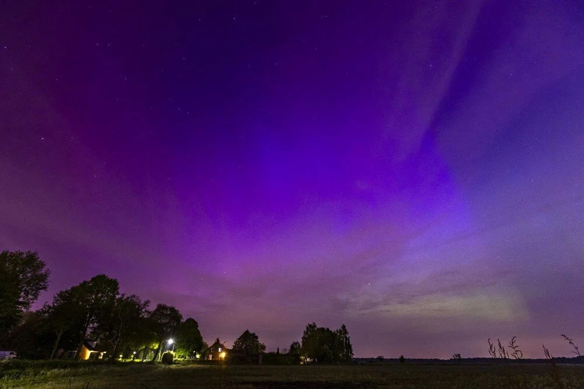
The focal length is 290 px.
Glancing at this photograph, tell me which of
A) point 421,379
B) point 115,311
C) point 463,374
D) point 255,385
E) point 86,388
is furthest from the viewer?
point 115,311

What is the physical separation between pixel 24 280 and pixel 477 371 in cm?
7928

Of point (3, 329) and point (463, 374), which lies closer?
point (463, 374)

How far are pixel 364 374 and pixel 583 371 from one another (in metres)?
40.0

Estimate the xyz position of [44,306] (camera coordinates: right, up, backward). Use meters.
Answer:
(-55.93, -25.42, -64.75)

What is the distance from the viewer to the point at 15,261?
139ft

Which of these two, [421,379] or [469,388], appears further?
[421,379]

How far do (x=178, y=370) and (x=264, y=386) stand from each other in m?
28.4

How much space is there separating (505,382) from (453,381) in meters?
6.48

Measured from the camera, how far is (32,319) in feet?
245

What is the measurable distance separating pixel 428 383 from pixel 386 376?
13.2 meters

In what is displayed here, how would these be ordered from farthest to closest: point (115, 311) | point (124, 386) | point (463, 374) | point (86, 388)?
point (115, 311) → point (463, 374) → point (124, 386) → point (86, 388)

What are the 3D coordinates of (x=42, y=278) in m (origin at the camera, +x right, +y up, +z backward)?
(-41.91, -14.07, -48.06)

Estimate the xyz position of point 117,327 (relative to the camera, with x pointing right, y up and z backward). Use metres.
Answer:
(-41.50, -31.66, -67.94)

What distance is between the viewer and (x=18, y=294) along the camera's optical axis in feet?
140

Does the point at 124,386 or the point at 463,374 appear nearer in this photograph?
the point at 124,386

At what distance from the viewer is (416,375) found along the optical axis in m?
43.8

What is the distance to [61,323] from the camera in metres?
61.4

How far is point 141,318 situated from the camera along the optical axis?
2827 inches

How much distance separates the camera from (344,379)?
126 feet

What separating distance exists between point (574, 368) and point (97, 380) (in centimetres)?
9211

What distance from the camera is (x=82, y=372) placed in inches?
1458

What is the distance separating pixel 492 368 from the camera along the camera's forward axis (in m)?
64.5
